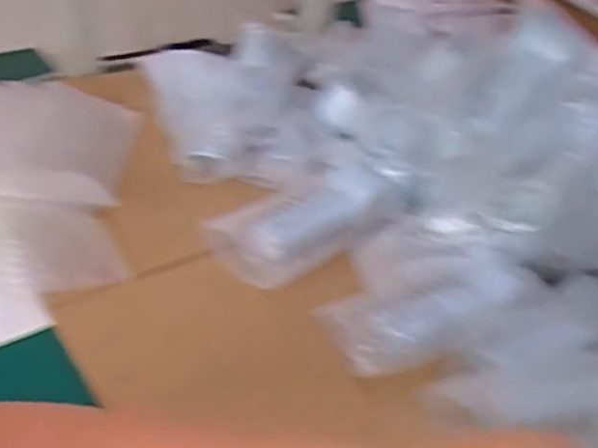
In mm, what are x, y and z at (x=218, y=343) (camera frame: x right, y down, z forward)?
(-76, 113, 580)

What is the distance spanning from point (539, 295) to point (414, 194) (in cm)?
17.6

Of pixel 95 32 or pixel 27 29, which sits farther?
pixel 95 32

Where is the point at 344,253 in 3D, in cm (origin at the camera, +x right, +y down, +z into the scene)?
(4.4, 2.9, 59.6)

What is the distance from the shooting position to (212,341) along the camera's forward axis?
0.58m

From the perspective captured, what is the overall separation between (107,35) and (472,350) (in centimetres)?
87.2

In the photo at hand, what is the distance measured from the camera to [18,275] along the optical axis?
0.54 metres

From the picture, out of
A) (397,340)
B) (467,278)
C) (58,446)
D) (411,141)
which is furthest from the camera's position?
(411,141)

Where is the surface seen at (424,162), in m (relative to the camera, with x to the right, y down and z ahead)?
(0.135, -0.066, 0.657)

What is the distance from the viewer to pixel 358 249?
0.60 m

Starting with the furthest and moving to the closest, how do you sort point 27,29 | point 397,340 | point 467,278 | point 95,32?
point 95,32
point 27,29
point 467,278
point 397,340

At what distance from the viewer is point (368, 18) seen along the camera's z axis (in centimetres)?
88.8

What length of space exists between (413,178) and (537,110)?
5.58 inches

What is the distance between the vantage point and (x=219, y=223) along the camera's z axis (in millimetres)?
607

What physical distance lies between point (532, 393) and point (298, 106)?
426 millimetres

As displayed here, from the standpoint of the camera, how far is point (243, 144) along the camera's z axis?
2.355 feet

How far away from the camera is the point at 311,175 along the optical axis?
659mm

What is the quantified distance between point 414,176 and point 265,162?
0.19m

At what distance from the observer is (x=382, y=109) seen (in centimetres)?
68.0

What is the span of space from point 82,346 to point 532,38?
0.54 meters

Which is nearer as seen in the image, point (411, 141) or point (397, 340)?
point (397, 340)

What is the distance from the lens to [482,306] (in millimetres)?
522
